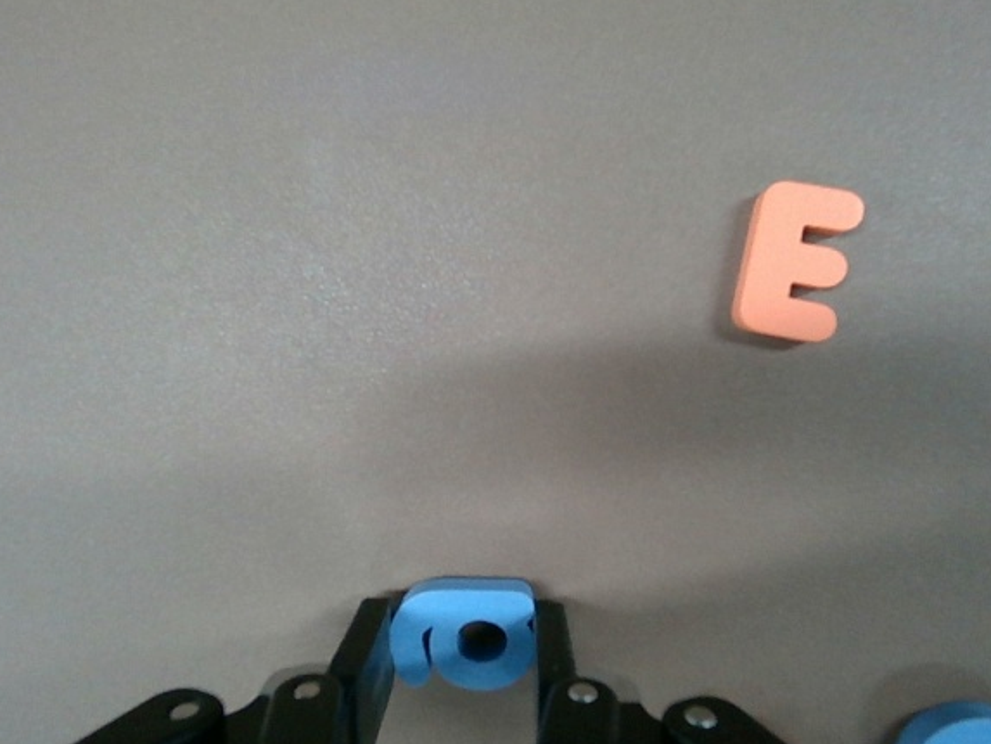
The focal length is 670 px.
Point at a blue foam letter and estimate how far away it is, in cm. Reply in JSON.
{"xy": [438, 615], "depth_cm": 15.0}
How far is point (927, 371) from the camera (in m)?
0.14
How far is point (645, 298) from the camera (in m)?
0.15
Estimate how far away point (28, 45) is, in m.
0.16
